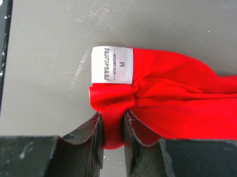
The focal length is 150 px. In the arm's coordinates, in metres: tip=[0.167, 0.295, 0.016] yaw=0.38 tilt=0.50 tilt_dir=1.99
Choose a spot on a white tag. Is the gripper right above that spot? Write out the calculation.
White tag: pixel (112, 65)
Where the gripper would land: (114, 109)
Offset right in the picture ≈ -0.003 m
Offset up in the picture ≈ 0.047 m
Picture right, in the arm's axes = (cos(yaw), sin(yaw)) = (cos(0.38), sin(0.38)) = (0.929, 0.371)
Picture up, in the arm's axes = (-sin(yaw), cos(yaw)) = (-0.371, 0.929)
Move = offset right × picture right + offset up × picture up = -0.003 × (0.929, 0.371) + 0.047 × (-0.371, 0.929) = (-0.020, 0.043) m
New position = tip + move = (0.167, 0.295) + (-0.020, 0.043) = (0.147, 0.338) m
Distance to move = √((-0.020)² + 0.043²) = 0.047 m
Lined up (within 0.02 m)? 0.047 ≥ 0.02, so no
